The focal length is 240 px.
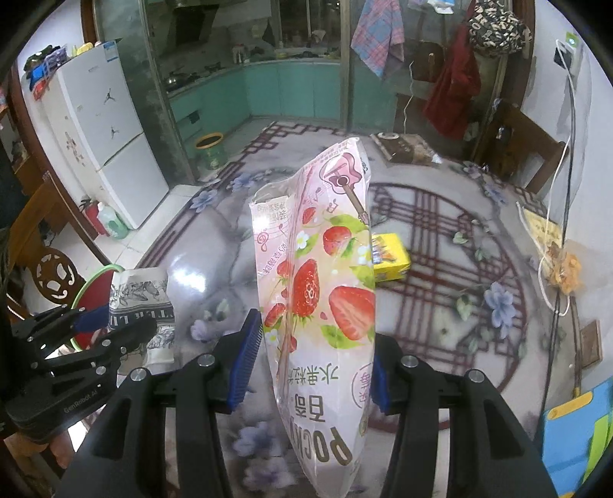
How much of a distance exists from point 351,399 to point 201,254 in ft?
1.123

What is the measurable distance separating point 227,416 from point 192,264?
0.234 meters

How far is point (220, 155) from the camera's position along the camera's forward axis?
5.902ft

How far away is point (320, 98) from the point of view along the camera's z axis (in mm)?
2102

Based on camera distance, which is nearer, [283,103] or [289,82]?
[289,82]

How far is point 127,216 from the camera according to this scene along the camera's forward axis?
4.447 feet

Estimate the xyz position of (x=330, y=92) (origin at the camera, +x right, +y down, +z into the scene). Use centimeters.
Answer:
(24.6, -173.4, 200.8)

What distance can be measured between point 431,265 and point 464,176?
0.328 m

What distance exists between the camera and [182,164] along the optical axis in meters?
1.626

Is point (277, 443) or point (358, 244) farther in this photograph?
point (277, 443)

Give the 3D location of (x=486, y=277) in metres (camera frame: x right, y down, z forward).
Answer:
(0.294, 0.032, 0.304)

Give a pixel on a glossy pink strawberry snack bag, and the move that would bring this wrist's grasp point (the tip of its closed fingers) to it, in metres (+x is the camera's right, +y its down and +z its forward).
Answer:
(326,287), offset (0.006, -0.026, -0.043)

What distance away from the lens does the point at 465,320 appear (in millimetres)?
268

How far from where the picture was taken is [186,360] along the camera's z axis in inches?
10.00

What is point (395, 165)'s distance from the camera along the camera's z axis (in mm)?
484

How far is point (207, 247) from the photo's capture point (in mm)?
362

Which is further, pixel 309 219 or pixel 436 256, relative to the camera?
pixel 436 256

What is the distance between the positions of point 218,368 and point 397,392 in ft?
0.209
